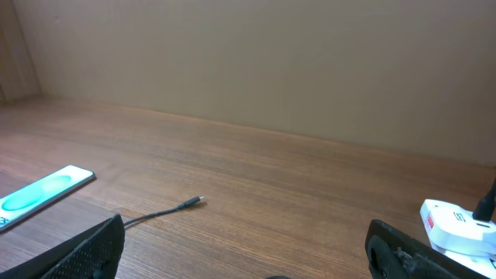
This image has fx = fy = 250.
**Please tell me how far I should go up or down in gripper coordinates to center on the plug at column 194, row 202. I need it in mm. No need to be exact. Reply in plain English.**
It's 175 mm down.

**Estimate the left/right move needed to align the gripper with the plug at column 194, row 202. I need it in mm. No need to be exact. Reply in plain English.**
That's 78 mm left.

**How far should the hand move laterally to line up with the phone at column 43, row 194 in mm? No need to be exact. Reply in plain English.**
From here, 310 mm left.

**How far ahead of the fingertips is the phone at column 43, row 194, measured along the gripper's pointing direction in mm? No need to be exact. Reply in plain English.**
About 235 mm along the axis.

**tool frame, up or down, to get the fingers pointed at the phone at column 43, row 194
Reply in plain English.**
You'd move down.

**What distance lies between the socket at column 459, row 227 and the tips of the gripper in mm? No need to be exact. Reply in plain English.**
Approximately 307 mm.

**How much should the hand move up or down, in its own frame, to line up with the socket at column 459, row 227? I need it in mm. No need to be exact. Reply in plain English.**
It's 134 mm down.

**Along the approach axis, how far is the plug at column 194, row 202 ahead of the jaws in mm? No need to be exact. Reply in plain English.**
233 mm forward.

